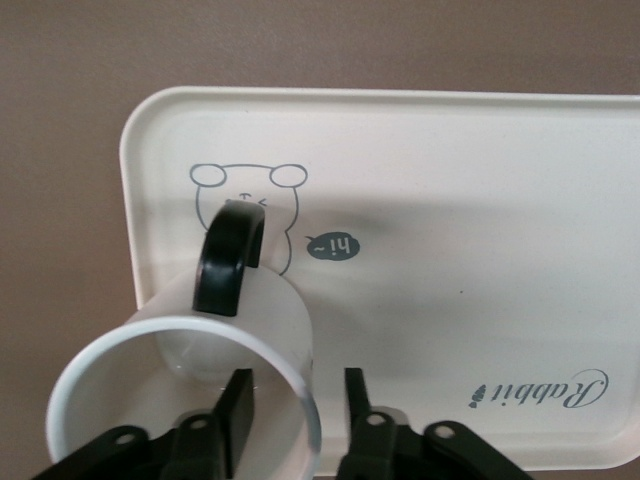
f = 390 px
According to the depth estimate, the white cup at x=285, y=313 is 16.5 centimetres from the camera.
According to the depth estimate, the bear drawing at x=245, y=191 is 19.7 centimetres from the camera.
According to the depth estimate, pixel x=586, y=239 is 21.1 centimetres from the camera.
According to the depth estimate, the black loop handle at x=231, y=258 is 13.3 centimetres from the camera.
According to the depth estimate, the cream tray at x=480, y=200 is 20.3 centimetres from the camera.
